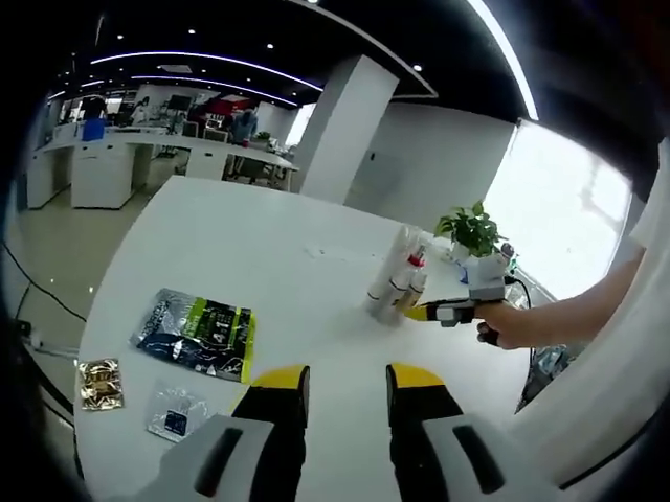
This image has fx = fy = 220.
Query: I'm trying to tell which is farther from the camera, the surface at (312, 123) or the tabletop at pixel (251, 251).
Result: surface at (312, 123)
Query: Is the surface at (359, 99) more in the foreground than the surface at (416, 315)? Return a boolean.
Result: False
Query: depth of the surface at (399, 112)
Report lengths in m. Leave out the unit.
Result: 3.09
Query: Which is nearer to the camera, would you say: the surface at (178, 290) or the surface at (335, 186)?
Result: surface at (178, 290)
